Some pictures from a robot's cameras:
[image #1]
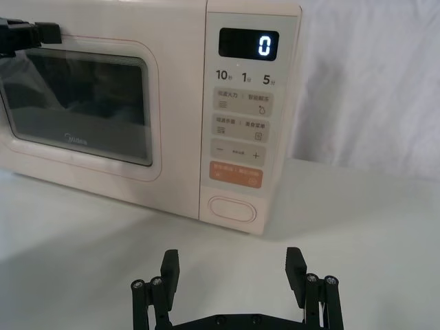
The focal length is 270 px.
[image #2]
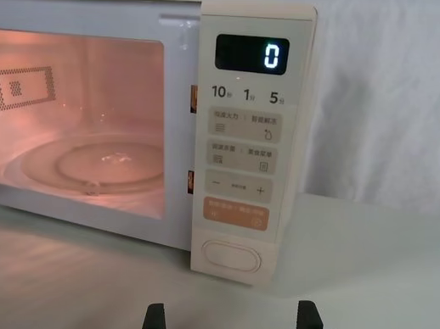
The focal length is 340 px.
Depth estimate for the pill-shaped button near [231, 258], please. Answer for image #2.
0.316 m.

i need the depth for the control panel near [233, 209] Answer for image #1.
0.314 m.

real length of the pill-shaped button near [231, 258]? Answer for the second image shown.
0.058 m.

